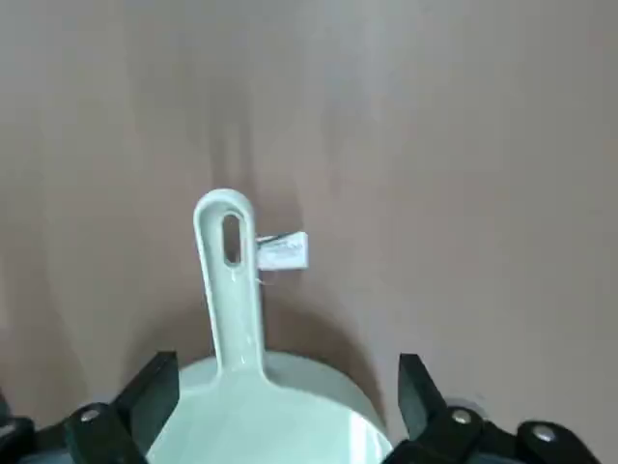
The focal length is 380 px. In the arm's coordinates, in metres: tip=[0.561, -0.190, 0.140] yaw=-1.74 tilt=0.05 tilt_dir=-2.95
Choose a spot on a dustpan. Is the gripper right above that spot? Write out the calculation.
Dustpan: pixel (254, 405)
Where the gripper would land: (299, 270)
Gap right in the image ≈ -0.037 m
Gap up in the image ≈ -0.103 m
Image right, in the arm's axes = (cos(yaw), sin(yaw)) = (cos(-1.74), sin(-1.74)) = (-0.168, -0.986)
Image up, in the arm's axes = (-sin(yaw), cos(yaw)) = (0.986, -0.168)
Move = gap right × image right + gap up × image up = -0.037 × (-0.168, -0.986) + (-0.103) × (0.986, -0.168) = (-0.095, 0.054) m
New position = tip + move = (0.561, -0.190) + (-0.095, 0.054) = (0.466, -0.136) m
Distance to move = √((-0.095)² + 0.054²) = 0.109 m
Lined up (within 0.02 m)? 0.109 ≥ 0.02, so no
